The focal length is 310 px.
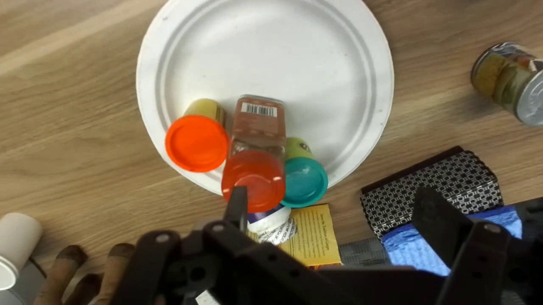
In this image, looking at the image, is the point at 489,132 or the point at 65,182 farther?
the point at 65,182

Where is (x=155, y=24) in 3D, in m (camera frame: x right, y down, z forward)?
(-0.087, -0.096, 0.230)

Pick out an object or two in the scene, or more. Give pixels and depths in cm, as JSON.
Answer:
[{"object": "white plate", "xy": [327, 76], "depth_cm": 27.4}, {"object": "can", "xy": [509, 84], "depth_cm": 23.0}]

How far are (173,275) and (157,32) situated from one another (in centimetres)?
19.4

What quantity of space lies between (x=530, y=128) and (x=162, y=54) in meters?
0.349

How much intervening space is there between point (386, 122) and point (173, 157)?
189 mm

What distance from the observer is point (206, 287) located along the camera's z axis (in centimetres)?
11.6

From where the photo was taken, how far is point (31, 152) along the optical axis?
31.9 cm

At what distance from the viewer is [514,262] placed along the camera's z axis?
0.111 meters

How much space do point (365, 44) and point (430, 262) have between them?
0.203 metres

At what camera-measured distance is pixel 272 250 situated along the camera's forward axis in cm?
9.4

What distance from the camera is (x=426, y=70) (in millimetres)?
273

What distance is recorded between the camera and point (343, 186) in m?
0.346

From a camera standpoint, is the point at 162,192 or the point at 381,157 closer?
the point at 381,157

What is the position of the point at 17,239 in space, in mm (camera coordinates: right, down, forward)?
(-282, 94, 344)

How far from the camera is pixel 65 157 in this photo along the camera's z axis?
32.2cm

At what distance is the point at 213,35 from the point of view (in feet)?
0.828

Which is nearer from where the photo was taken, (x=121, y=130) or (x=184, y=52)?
(x=184, y=52)
